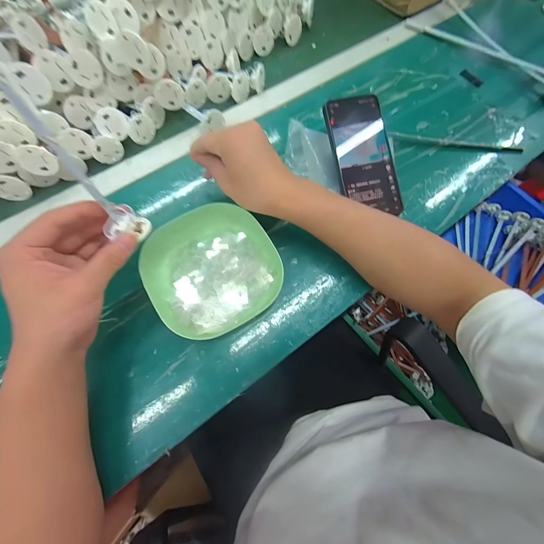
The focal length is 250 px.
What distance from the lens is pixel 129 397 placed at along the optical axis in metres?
0.259

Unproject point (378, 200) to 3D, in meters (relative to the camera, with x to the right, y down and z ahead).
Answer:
(0.140, -0.094, 0.329)

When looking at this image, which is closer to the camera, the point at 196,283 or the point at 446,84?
the point at 196,283

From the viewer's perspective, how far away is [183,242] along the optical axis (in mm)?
305

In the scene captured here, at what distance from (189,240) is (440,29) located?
0.601 meters

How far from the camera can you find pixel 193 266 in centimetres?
29.8

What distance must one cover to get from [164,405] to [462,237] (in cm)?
91.0

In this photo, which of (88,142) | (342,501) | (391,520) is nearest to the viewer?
(391,520)

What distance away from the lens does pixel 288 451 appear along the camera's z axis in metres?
0.391

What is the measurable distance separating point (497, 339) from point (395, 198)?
197mm

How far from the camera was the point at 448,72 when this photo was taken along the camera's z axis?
17.48 inches

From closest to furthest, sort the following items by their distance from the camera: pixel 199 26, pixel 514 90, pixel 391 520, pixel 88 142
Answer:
pixel 391 520 < pixel 88 142 < pixel 199 26 < pixel 514 90

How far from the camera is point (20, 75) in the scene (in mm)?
286

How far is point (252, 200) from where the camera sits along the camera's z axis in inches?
10.24

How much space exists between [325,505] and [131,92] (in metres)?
0.594

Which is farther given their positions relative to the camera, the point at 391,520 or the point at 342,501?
the point at 342,501

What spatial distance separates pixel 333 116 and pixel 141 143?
0.272 meters

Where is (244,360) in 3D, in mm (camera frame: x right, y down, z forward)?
(-31, 96, 275)

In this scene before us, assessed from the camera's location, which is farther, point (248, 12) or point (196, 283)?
point (248, 12)

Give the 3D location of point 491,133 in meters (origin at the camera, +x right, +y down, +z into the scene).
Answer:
(0.343, -0.216, 0.391)

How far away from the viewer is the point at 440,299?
266mm

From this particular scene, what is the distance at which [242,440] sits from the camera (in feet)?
1.824

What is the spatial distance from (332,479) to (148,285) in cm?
32.0
